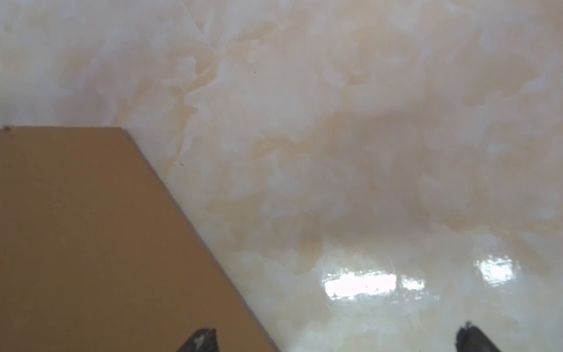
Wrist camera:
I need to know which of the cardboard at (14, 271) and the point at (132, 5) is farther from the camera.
The point at (132, 5), it's more distant.
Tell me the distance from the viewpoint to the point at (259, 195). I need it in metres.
I'd say 0.182m.
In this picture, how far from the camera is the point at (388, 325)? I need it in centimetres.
About 16.6cm from the camera.
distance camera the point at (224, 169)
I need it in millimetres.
The camera is 188mm from the point at (224, 169).
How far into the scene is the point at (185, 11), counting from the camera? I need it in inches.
7.3in or so.
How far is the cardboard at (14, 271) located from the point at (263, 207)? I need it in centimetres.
Best guess: 9.7cm.
